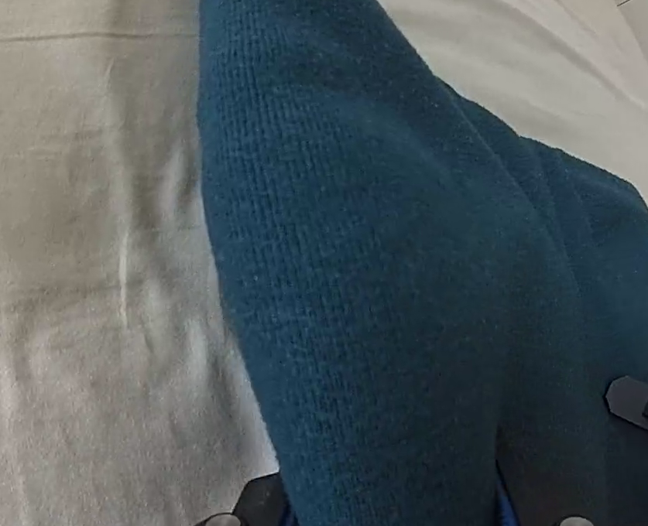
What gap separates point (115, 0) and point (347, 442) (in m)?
0.169

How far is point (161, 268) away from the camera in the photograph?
0.431 ft

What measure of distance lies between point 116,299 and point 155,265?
0.015 metres

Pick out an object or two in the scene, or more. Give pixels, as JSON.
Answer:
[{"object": "dark teal knit garment", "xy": [397, 244]}]

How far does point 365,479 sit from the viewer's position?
84 millimetres

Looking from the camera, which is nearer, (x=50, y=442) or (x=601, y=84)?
(x=50, y=442)

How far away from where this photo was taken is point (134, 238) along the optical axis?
130 mm

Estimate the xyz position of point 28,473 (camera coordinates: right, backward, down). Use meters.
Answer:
(-0.074, -0.091, 0.047)

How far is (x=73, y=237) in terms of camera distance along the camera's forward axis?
11.9 centimetres

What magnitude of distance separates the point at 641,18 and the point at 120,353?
216.8cm

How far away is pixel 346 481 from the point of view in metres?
0.084

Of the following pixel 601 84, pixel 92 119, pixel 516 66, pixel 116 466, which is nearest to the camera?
pixel 116 466

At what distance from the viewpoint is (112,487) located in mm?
102

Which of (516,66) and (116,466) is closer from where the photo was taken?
(116,466)

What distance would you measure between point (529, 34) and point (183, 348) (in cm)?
40.5

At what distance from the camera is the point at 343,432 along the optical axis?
0.086 metres

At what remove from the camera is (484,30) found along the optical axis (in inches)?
12.55

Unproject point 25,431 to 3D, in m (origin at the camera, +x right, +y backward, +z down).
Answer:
(-0.075, -0.095, 0.038)
